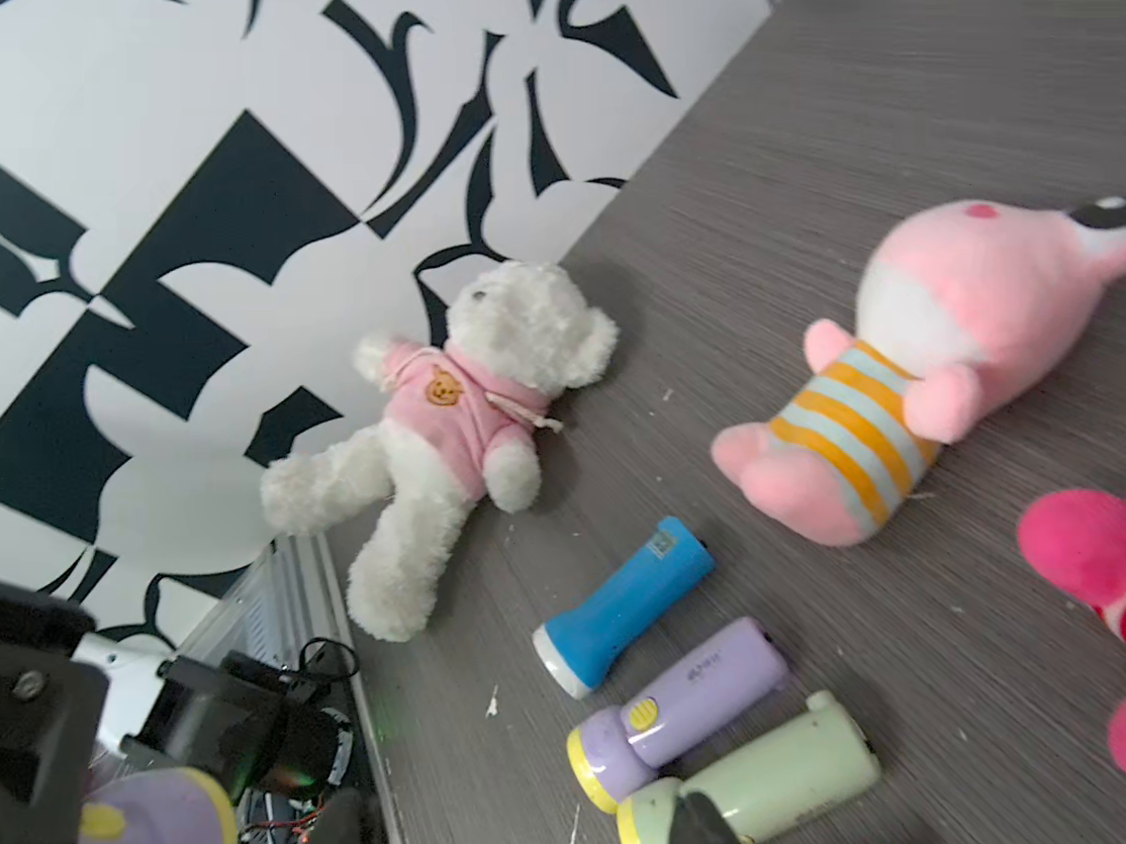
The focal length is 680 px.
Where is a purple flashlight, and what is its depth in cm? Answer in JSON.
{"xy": [734, 668], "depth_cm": 33.8}
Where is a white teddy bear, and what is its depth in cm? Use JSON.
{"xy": [451, 445], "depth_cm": 53.6}
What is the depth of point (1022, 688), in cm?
29.4
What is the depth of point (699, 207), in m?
0.605
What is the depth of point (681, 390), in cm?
50.7
